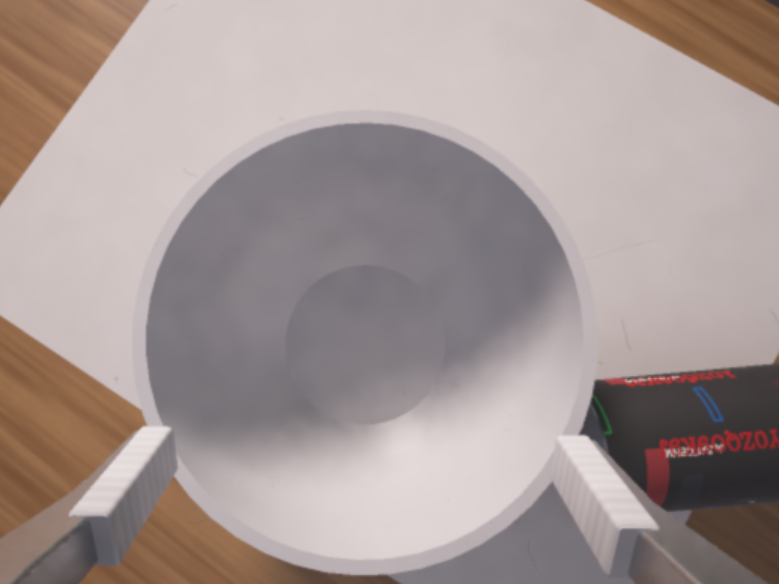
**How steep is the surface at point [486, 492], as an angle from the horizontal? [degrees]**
82 deg

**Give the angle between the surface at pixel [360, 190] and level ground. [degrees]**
58 deg

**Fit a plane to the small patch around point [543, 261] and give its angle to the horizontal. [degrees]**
84 deg

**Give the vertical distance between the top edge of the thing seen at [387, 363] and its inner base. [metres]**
0.066 meters

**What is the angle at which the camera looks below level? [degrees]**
80 deg

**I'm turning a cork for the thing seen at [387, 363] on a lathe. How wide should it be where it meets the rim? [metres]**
0.144 meters

